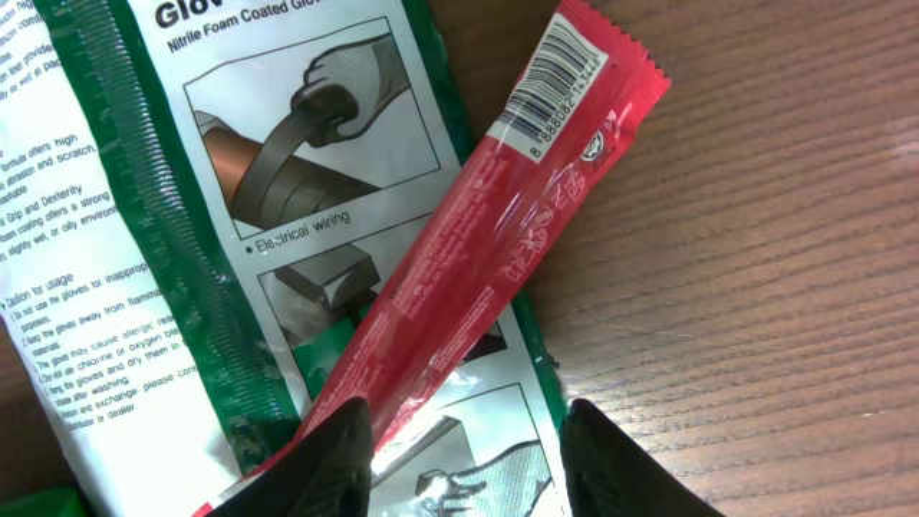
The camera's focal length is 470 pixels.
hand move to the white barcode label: 23mm right, 64mm up and 37mm forward
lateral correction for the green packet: 51mm left
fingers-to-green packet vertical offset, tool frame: 49mm up
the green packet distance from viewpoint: 107mm
